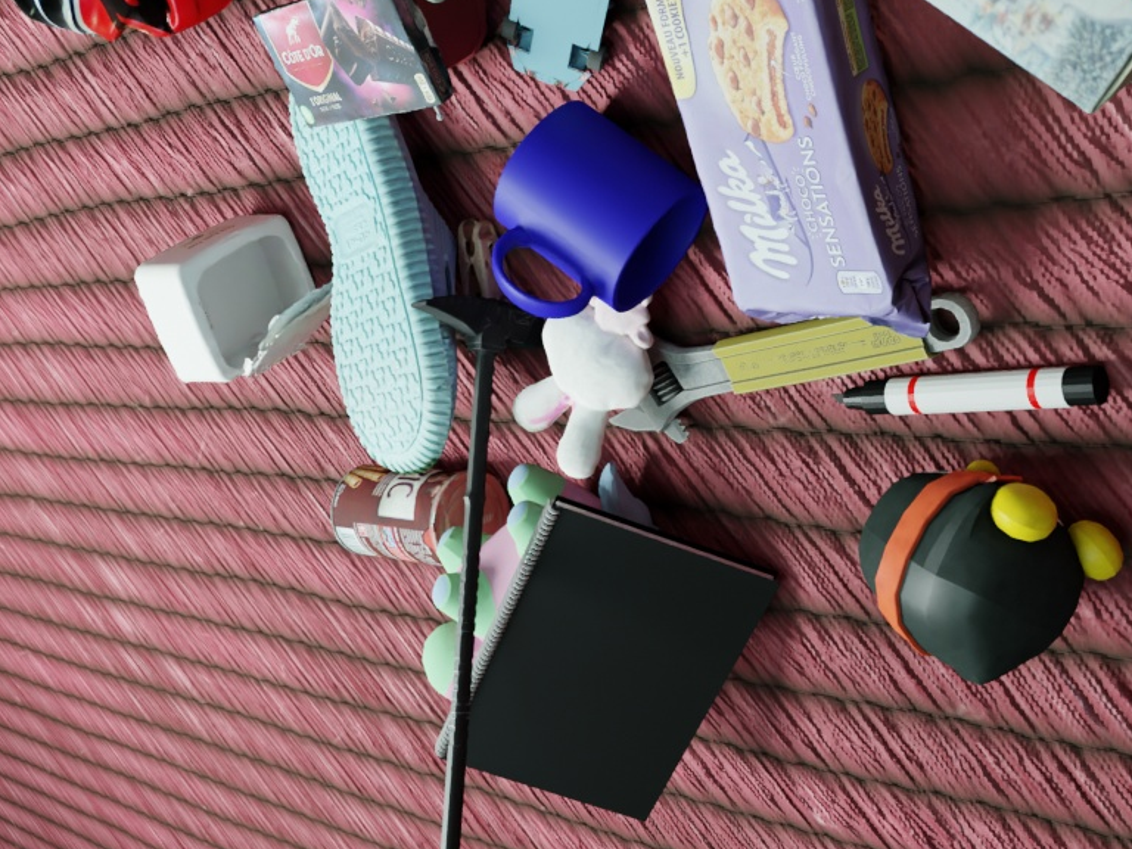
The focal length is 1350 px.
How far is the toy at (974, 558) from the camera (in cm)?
67.1
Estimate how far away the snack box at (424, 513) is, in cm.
97.4
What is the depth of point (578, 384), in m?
0.76
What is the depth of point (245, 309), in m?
0.89
